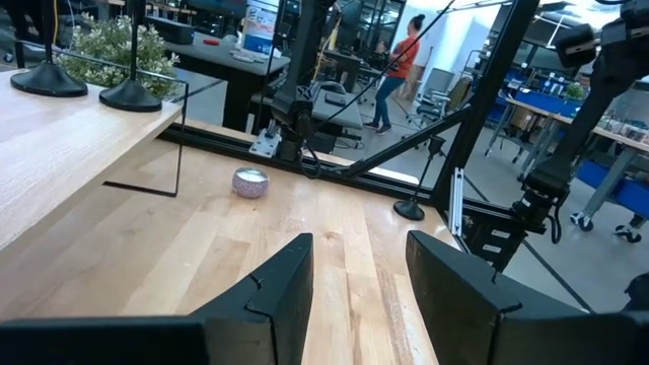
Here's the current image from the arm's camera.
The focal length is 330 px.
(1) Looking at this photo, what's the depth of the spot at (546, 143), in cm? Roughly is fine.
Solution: 458 centimetres.
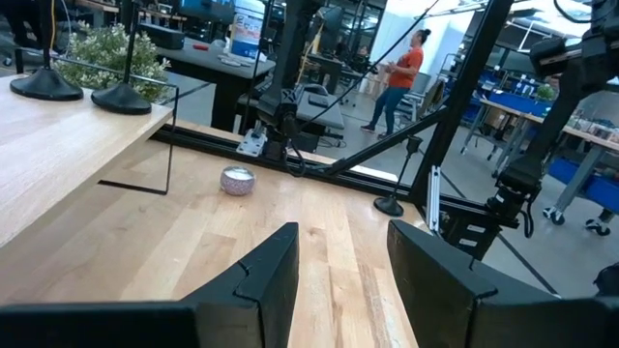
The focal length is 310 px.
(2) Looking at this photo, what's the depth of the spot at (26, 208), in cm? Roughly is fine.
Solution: 19 centimetres.
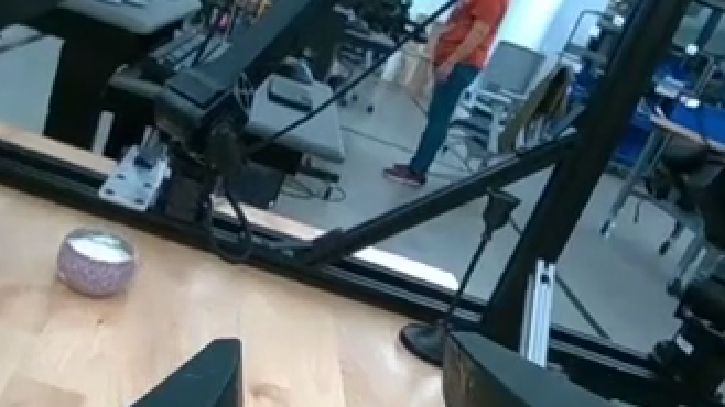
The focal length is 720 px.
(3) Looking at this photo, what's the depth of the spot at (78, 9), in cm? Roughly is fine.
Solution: 95 centimetres.
